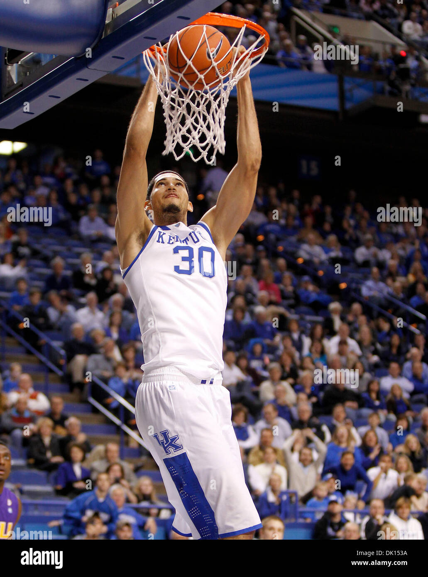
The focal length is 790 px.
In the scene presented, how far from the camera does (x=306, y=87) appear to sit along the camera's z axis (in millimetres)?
12422

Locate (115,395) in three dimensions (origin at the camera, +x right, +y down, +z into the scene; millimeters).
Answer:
(-1029, 1118, 8227)

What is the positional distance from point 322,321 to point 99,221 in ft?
10.6

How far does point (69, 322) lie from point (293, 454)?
9.34 ft

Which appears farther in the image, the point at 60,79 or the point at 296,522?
the point at 296,522

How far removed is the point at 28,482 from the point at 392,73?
891 centimetres

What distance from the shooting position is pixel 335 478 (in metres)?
8.07

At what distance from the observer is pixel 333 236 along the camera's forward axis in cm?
1212

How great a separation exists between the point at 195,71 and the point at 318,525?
4.97 meters

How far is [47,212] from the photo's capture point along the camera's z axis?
10.3 metres

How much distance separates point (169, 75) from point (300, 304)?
7060mm

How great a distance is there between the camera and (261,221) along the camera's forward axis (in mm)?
11867

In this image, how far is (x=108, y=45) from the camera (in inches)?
140

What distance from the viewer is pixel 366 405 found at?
9562 millimetres

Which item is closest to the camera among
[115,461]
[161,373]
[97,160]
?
[161,373]

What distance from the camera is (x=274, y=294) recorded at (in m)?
10.4

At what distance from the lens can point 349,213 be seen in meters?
13.1

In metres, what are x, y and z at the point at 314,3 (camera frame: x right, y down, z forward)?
(1.83, -5.17, 14.34)

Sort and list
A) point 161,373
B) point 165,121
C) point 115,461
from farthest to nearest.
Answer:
point 115,461
point 165,121
point 161,373

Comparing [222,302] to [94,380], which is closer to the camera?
[222,302]

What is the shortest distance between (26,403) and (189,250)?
453 cm

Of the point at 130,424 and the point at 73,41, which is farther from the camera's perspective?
the point at 130,424

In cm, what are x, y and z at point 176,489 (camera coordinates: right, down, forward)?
(-16, 85, 332)
